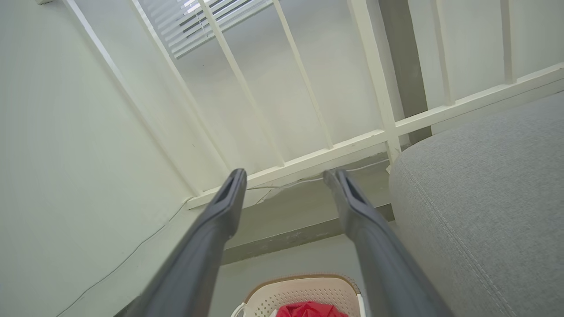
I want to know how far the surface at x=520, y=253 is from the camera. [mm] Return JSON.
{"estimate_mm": 201}
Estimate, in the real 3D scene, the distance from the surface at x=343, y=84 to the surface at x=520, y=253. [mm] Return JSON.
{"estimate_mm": 836}
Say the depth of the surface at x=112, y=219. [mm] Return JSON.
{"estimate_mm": 784}
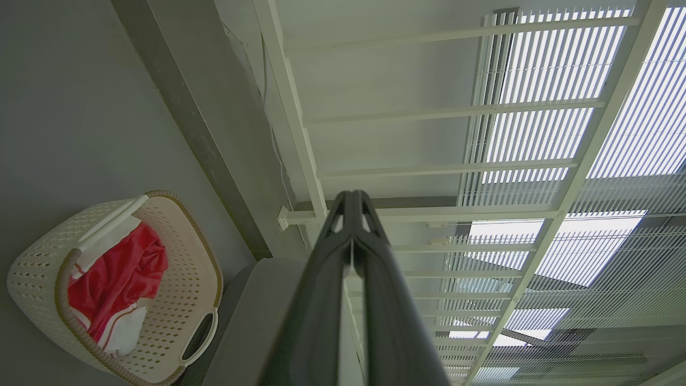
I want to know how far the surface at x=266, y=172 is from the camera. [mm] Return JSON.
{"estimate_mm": 929}
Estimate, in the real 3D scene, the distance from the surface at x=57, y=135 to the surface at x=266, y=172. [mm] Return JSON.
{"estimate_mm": 575}
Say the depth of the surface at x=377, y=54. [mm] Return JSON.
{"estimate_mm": 856}
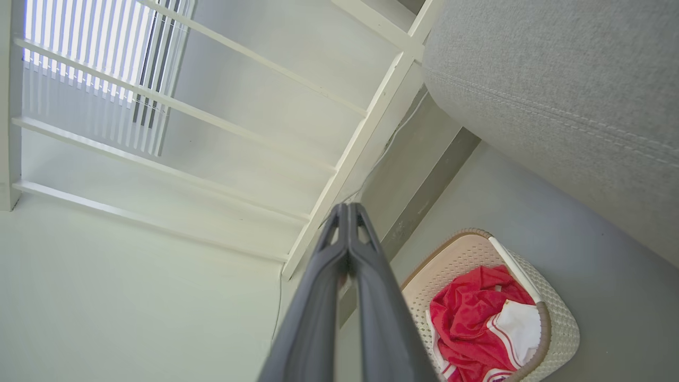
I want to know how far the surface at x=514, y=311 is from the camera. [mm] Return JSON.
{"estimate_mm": 404}
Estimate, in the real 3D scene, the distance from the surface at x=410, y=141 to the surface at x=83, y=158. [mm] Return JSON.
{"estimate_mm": 1048}
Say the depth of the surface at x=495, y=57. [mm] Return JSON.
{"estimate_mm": 250}
